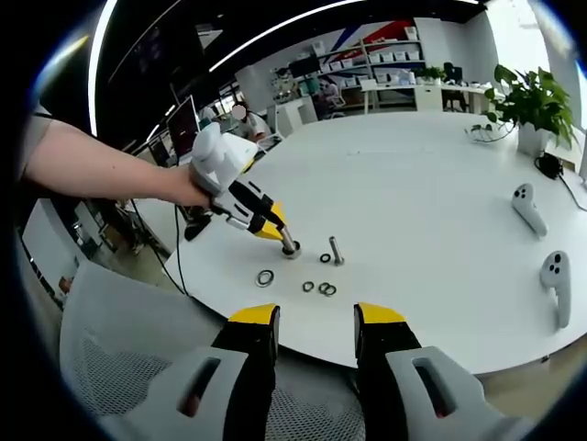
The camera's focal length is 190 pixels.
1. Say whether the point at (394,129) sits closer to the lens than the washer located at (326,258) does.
No
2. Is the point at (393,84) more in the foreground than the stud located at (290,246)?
No
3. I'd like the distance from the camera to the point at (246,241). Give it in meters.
0.442 meters from the camera.
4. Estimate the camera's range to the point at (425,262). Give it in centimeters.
About 25.9 centimeters.
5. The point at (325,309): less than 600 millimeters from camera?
Yes
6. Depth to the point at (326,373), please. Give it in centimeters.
The depth is 19.0 centimeters.
